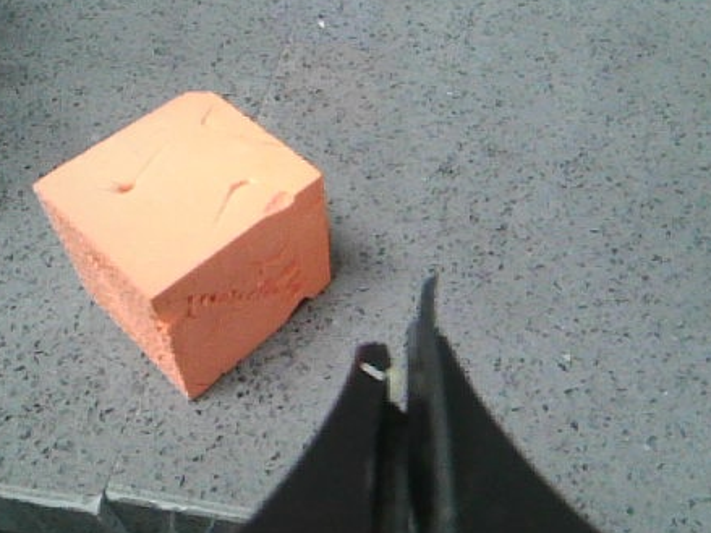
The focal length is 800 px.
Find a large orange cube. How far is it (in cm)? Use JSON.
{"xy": [188, 219], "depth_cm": 23.0}
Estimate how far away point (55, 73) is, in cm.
36.1
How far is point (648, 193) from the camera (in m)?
0.317
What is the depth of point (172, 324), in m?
0.225
